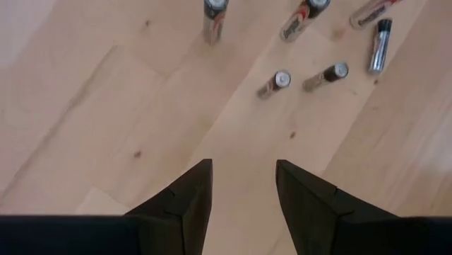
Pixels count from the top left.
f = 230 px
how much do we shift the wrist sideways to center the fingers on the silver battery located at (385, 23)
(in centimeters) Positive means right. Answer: 11
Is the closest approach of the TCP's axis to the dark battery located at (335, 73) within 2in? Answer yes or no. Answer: no
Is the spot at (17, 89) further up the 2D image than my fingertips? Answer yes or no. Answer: yes
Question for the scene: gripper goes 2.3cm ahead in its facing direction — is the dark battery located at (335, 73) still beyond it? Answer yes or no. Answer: yes
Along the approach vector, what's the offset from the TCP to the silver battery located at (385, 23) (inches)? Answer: 4
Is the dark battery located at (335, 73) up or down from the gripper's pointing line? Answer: up
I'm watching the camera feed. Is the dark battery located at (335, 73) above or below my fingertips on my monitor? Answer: above
